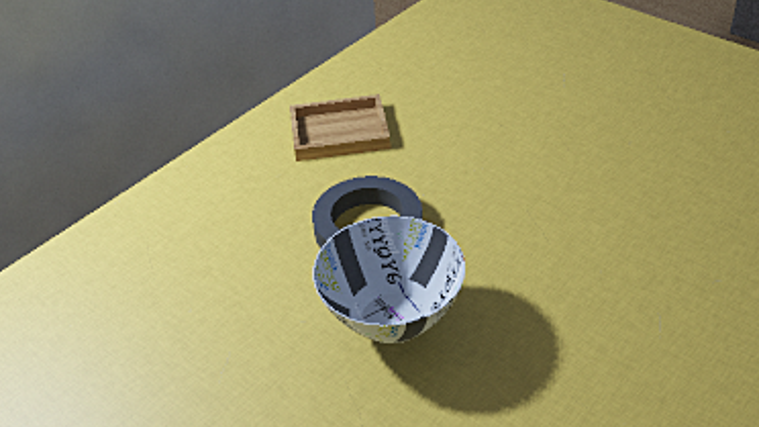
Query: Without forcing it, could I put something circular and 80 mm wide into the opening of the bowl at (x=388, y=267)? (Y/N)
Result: Y
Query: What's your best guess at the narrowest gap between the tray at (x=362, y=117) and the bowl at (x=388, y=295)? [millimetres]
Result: 204
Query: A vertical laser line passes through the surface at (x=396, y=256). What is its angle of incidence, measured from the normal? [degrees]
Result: 59
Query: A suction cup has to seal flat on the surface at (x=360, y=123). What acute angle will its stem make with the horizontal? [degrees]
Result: 90
